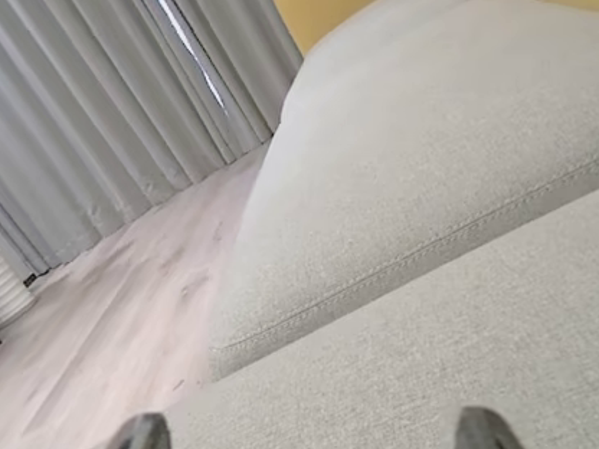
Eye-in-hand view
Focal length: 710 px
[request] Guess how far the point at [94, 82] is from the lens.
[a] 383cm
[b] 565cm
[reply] [a] 383cm
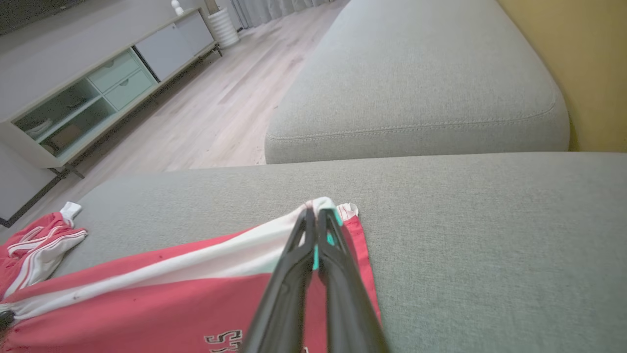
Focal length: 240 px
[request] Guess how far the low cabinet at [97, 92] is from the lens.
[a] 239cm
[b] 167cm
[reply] [b] 167cm
